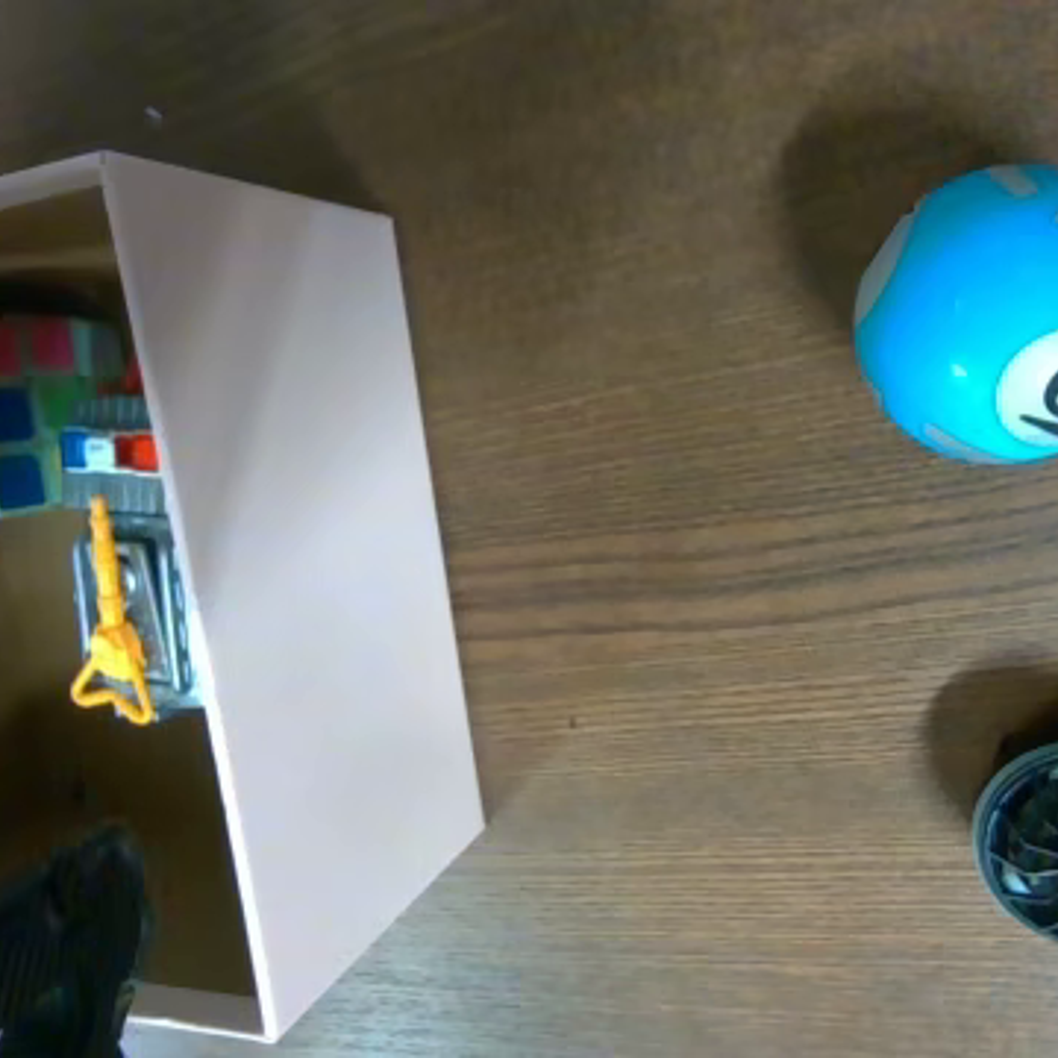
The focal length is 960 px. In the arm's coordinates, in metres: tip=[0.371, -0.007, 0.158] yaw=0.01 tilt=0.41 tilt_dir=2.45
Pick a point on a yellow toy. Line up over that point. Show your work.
Yellow toy: at (116, 659)
Where the gripper would land: (810, 559)
Error right in the image ≈ -0.156 m
Error up in the image ≈ -0.020 m
Image right, in the arm's axes = (cos(yaw), sin(yaw)) = (cos(0.01), sin(0.01)) = (1.000, 0.010)
Image up, in the arm's axes = (-sin(yaw), cos(yaw)) = (-0.010, 1.000)
Move = error right × image right + error up × image up = -0.156 × (1.000, 0.010) + (-0.020) × (-0.010, 1.000) = (-0.156, -0.022) m
Goal = tip + move = (0.371, -0.007) + (-0.156, -0.022) = (0.215, -0.029) m
Length of the move = √((-0.156)² + (-0.022)²) = 0.158 m
Lined up to begin with (within 0.02 m)? 0.158 ≥ 0.02, so no
